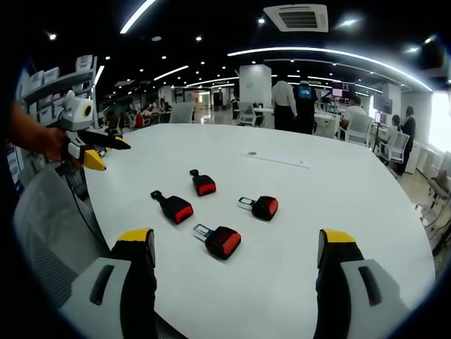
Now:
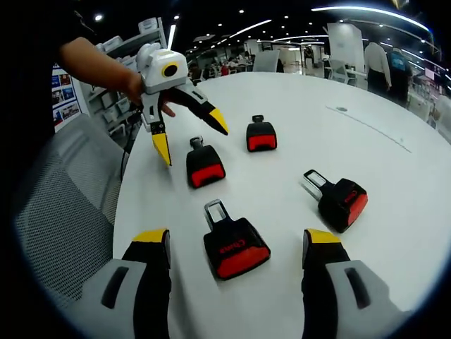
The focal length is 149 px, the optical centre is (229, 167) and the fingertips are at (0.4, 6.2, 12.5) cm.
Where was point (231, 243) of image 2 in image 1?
[222, 236]
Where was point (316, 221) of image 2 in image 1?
[254, 220]
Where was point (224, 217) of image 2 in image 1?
[208, 230]
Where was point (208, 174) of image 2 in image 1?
[184, 212]
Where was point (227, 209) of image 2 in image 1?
[206, 226]
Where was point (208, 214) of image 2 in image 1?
[197, 232]
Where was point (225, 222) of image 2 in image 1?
[211, 232]
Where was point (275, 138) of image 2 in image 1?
[214, 184]
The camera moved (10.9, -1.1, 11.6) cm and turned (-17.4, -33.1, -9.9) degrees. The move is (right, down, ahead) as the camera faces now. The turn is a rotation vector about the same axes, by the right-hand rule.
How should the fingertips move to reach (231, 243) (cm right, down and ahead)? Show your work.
Same point in image 1: (222, 236)
Lens distortion: too large to triangulate
Depth ≈ 11.5 cm
Right of the camera ≈ 0.1 cm
Down from the camera ≈ 6.5 cm
Offset = (right, down, depth) - fingertips = (0.1, 6.5, 11.5) - (0.4, 6.2, 12.5) = (-0.3, 0.3, -1.0) cm
Between the fingers? yes
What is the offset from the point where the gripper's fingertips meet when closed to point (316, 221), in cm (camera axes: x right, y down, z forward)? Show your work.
Same point in image 1: (254, 220)
Lens distortion: too large to triangulate
Depth ≈ 13.6 cm
Right of the camera ≈ 9.6 cm
Down from the camera ≈ 6.0 cm
Offset = (right, down, depth) - fingertips = (9.6, 6.0, 13.6) - (0.4, 6.2, 12.5) = (9.2, -0.2, 1.1) cm
Between the fingers? no
